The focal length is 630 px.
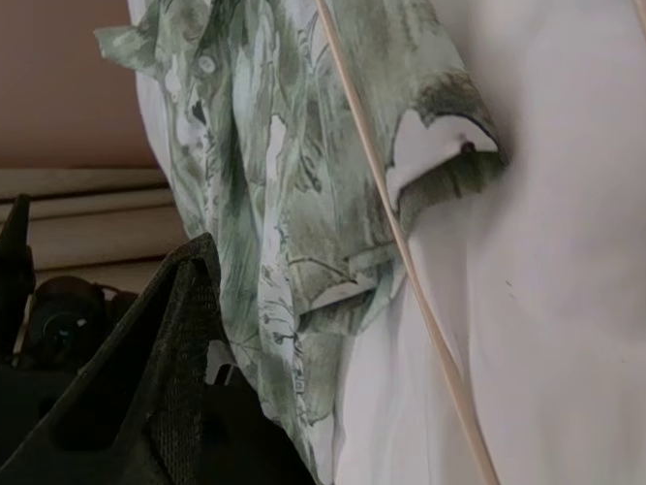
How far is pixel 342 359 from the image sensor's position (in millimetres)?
271

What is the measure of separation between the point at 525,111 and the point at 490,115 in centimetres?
1.3

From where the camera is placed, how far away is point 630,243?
11.0cm

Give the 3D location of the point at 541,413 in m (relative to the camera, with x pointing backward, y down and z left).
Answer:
(-0.141, 0.041, -0.052)

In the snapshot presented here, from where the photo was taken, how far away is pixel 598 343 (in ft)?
0.398

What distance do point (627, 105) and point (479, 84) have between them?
46mm

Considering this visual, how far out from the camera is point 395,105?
0.155m

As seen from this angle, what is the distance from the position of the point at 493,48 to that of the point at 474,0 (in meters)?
0.013

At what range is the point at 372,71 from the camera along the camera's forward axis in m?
0.161

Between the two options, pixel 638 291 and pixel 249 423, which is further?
pixel 249 423

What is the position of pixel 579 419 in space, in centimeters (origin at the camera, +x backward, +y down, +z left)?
(-12.9, 3.9, -5.7)

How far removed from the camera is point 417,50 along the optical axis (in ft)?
0.513

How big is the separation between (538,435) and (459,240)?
54 mm

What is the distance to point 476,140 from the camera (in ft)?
0.467

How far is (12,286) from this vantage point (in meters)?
0.685

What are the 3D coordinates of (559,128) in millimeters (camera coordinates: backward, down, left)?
(-124, -24, -49)

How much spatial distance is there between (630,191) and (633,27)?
28mm

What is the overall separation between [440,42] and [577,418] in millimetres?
96

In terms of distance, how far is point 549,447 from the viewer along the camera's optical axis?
139 millimetres

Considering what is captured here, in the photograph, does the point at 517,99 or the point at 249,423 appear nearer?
the point at 517,99
